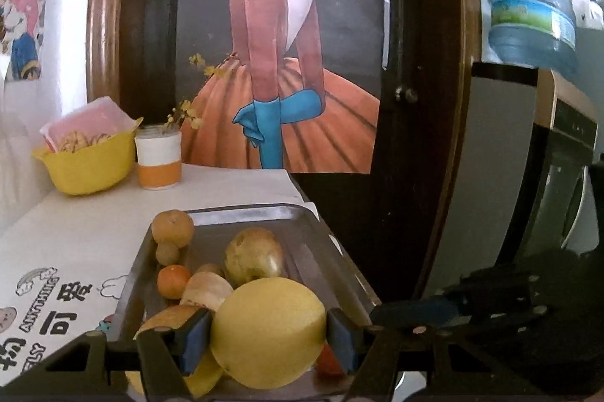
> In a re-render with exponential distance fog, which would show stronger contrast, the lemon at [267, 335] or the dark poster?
the lemon
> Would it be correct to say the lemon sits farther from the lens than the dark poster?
no
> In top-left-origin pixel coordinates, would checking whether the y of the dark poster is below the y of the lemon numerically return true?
yes
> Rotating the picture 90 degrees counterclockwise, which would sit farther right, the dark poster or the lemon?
the lemon
